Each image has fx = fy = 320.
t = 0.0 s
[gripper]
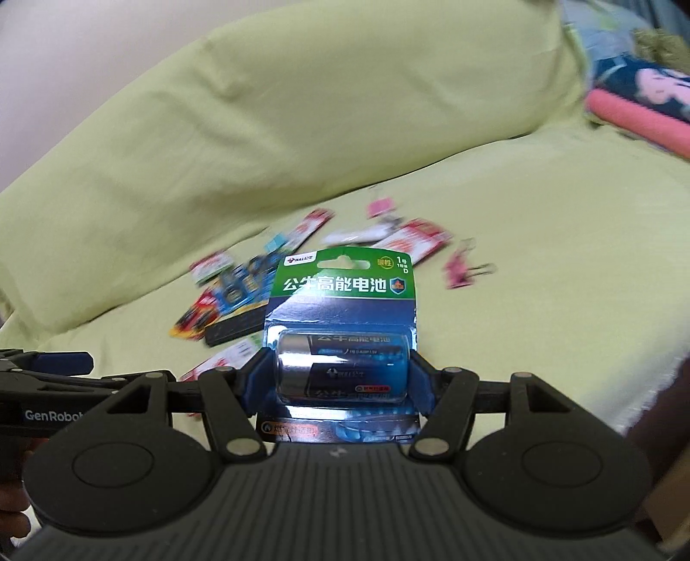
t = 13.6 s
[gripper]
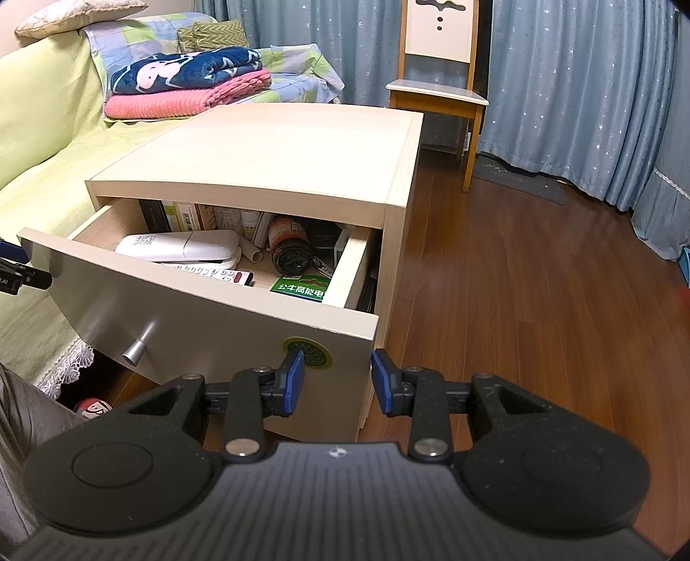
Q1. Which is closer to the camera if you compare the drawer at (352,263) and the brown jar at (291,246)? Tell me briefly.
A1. The drawer is nearer the lens.

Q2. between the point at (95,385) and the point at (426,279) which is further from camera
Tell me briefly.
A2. I'd go with the point at (426,279).

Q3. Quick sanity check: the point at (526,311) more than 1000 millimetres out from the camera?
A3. No

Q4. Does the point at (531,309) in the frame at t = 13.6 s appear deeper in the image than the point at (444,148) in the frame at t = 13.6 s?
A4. No

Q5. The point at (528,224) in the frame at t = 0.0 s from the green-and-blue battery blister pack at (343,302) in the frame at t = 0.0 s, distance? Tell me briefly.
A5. 336 millimetres or so.

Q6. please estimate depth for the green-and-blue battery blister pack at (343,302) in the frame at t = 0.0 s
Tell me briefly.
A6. 159 millimetres or so.

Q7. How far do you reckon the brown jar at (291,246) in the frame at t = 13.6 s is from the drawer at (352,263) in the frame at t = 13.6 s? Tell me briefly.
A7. approx 102 millimetres

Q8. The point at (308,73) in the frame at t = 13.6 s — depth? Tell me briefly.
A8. 1314 millimetres or so.

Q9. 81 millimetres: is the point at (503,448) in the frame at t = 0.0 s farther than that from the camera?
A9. No

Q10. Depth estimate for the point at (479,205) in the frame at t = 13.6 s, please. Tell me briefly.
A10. 1173 millimetres from the camera.

